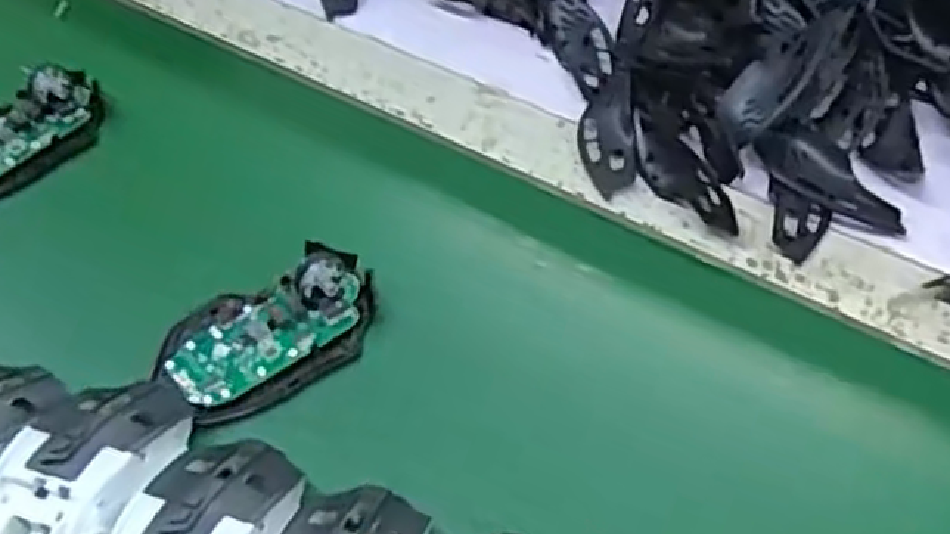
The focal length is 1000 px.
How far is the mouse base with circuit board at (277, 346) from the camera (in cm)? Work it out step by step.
Edge pixels: (178, 391), (373, 276)
Real span ≈ 11.3 cm
Span in the image = √((373 − 178)² + (391 − 276)²) = 226 px
Distance = focal length × real span / span in the image = 1000 × 11.3 / 226 = 50.0 cm
